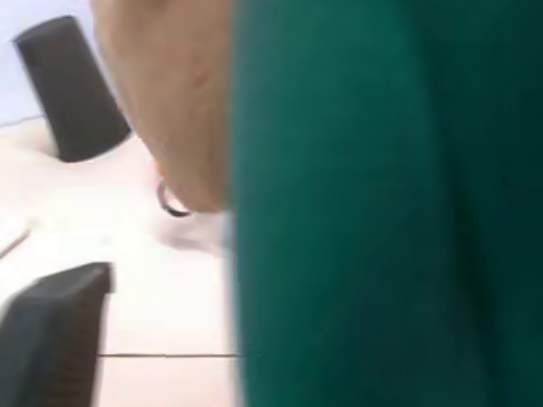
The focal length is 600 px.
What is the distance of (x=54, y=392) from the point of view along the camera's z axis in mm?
64

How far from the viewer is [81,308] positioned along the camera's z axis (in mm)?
78

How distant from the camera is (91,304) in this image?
3.24 inches

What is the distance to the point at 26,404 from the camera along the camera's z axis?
5.9 cm
